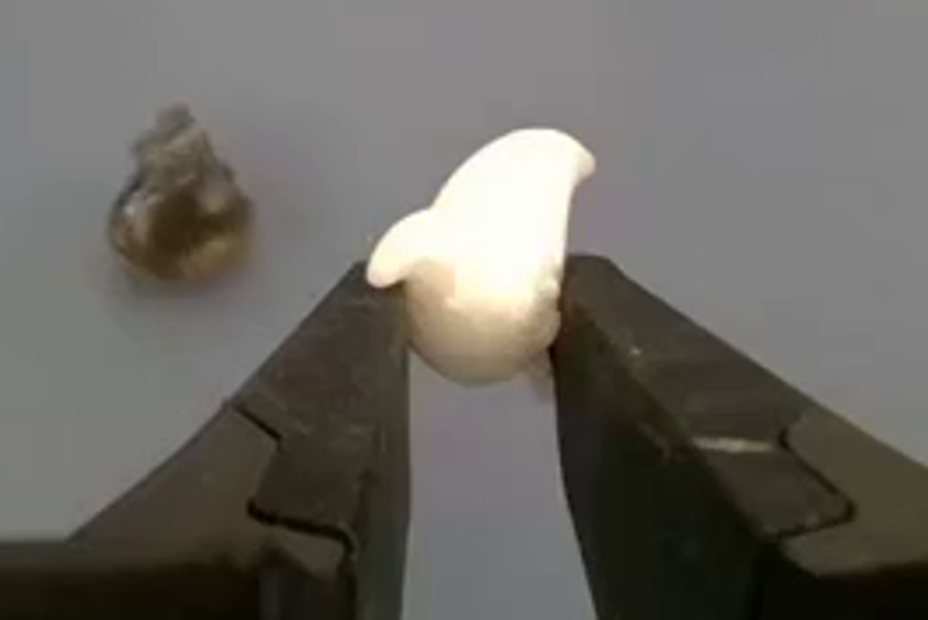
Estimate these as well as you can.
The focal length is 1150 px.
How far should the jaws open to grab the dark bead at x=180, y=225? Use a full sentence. The width across the dark bead at x=180, y=225 works out to 2.0 cm.
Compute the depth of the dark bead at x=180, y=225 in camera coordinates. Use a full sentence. The camera is separated from the dark bead at x=180, y=225 by 16.3 cm.
